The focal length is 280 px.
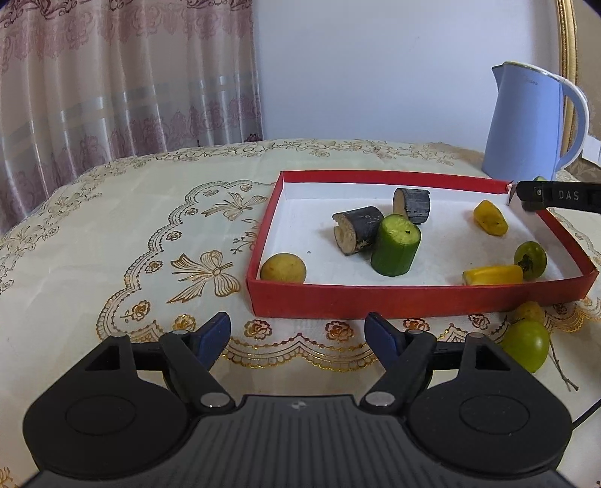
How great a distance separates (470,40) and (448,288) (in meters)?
1.146

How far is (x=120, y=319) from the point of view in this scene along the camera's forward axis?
0.600ft

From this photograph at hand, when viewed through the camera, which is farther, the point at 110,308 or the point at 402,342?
the point at 110,308

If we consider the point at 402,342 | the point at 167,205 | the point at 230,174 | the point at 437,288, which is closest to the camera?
the point at 402,342

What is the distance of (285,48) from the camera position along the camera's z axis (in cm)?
100.9

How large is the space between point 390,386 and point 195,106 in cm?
116.6

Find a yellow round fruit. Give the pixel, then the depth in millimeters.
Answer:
(284, 268), 188 millimeters

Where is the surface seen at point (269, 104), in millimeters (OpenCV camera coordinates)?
(-138, -685, 1195)

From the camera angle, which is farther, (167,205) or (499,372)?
(167,205)

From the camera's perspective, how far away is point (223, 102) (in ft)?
3.509

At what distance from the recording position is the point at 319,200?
1.061ft

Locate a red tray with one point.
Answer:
(394, 298)

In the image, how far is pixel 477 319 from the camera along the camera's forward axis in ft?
0.565

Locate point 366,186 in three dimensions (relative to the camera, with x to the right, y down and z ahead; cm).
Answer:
(7.9, -7.4, 31.8)

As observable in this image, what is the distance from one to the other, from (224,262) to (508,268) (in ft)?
0.771

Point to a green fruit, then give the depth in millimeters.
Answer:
[526, 349], 121 millimeters

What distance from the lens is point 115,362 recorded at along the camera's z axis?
79mm

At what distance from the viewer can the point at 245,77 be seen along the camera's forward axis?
3.637ft

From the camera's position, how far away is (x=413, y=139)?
106.2 centimetres

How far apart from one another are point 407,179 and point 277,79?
107.9 cm

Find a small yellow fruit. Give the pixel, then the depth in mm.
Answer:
[527,311], 147 mm
